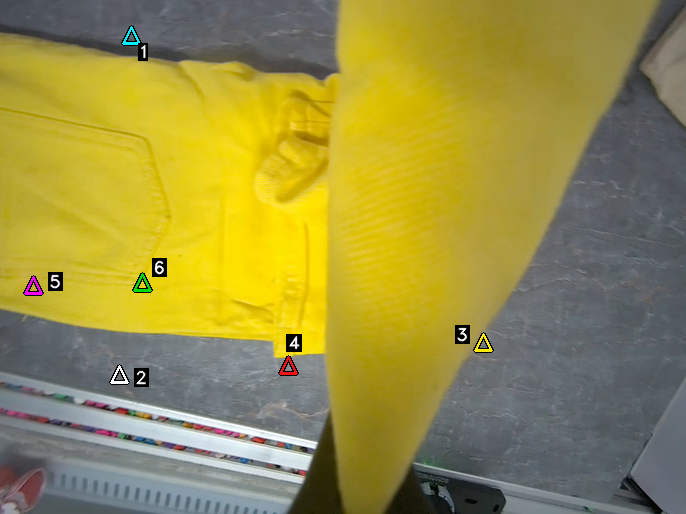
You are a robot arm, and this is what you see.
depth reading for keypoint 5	0.257 m.
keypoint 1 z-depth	0.227 m.
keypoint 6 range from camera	0.260 m.
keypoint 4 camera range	0.298 m.
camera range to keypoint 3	0.300 m.
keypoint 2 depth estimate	0.294 m.
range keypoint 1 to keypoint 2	0.281 m.
